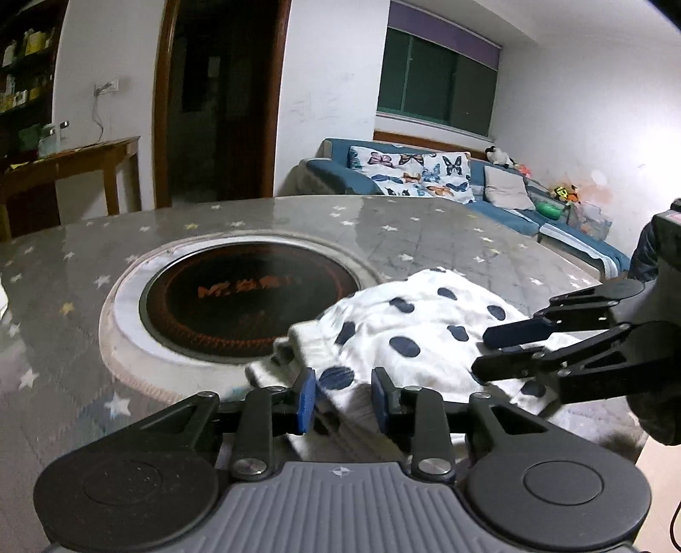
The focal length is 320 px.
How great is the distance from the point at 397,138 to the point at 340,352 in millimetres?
2930

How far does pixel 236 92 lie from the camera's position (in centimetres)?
211.9

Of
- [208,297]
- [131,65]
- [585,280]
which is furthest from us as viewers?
[131,65]

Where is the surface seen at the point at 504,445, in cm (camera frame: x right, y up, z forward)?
(3.7, -3.4, 6.0)

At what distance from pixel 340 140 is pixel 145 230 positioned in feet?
6.44

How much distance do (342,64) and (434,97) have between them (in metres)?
1.50

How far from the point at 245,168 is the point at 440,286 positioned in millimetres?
2416

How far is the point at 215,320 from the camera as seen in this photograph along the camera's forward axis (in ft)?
0.88

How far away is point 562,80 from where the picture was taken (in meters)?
2.10

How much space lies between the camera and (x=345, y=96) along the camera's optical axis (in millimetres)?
1985

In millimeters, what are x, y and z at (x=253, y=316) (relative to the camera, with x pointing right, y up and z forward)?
(-81, -17, 280)

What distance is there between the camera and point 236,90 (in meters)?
2.12

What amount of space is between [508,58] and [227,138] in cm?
334.9

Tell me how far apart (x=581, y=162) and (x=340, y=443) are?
11.425ft

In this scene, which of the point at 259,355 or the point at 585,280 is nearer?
the point at 259,355

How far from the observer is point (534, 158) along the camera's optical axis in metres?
2.77

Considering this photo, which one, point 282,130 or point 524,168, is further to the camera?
point 524,168

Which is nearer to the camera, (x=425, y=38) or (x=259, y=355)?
(x=259, y=355)

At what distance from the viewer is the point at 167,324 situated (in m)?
0.25

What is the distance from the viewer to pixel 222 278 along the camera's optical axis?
33.3cm

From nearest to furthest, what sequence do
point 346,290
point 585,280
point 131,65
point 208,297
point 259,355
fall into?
1. point 259,355
2. point 208,297
3. point 346,290
4. point 585,280
5. point 131,65

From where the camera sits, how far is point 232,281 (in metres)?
0.33

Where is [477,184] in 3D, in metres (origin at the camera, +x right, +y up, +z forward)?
(1.232, 1.042, 2.586)
